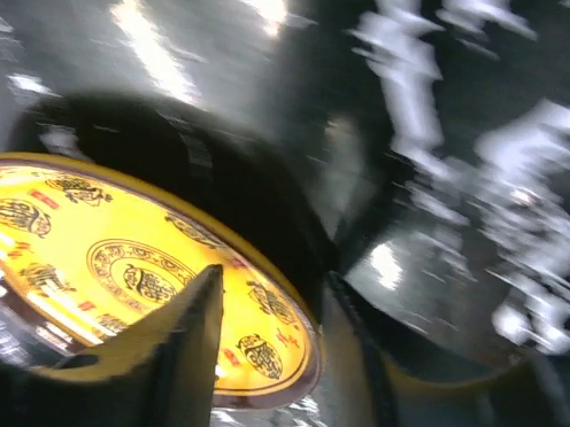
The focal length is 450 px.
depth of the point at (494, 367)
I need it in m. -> It's roughly 0.160 m from the lens.
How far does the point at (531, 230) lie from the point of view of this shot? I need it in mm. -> Somewhere near 113 mm.
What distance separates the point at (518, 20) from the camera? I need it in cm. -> 8.1 cm from the camera.
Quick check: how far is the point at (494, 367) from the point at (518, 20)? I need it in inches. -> Approximately 4.9 in.
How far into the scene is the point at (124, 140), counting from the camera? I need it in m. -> Estimated at 0.131 m.
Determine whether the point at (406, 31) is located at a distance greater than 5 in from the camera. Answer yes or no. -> no
